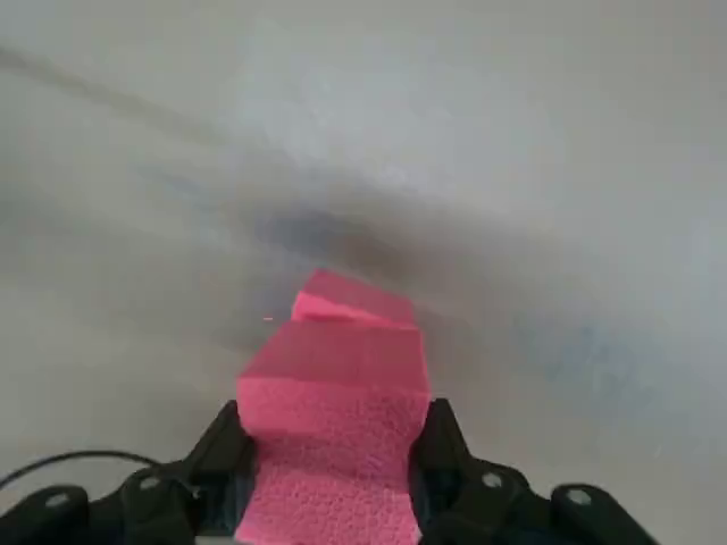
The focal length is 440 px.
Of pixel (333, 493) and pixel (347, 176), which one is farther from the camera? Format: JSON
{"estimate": "pixel (347, 176)"}
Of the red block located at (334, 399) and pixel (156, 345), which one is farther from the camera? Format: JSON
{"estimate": "pixel (156, 345)"}
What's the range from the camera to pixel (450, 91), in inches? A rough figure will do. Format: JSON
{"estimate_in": 10}
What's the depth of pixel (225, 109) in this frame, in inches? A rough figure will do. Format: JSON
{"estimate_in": 10}
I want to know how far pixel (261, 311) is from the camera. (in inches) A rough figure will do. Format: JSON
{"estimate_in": 11}
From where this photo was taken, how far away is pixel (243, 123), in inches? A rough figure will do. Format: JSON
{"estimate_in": 10}
